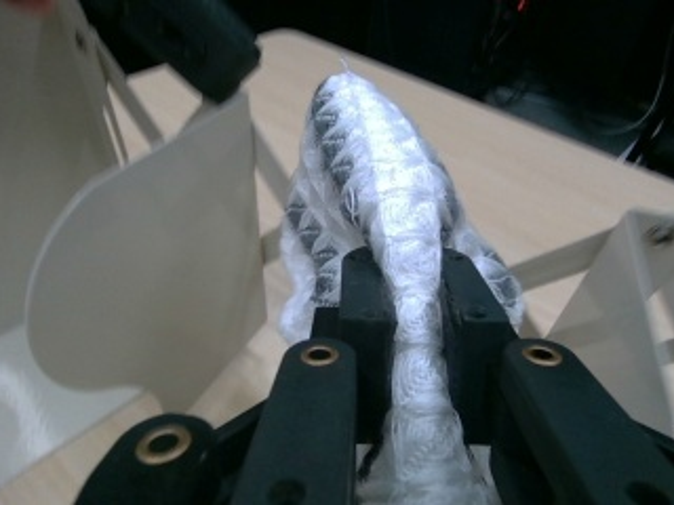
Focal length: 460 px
1. I'd like the distance from the camera to the white patterned sock near [380, 177].
Approximately 9.4 centimeters
2. I'd like the distance from the camera to the spot at [9, 308].
Approximately 26.7 centimeters
3. Is the spot at [506, 379] farther from the camera than the spot at [413, 215]? Yes or no?
No
4. Is the spot at [1, 144] more distant from the camera than 50 centimeters? Yes or no?
No
5. I'd like the distance from the camera to the spot at [85, 173].
Approximately 25.3 centimeters
6. How far is the spot at [426, 320] from me, looking through this camera?
Approximately 8.0 centimeters
7. What's the range from the camera to the spot at [514, 177]?
Approximately 41.5 centimeters
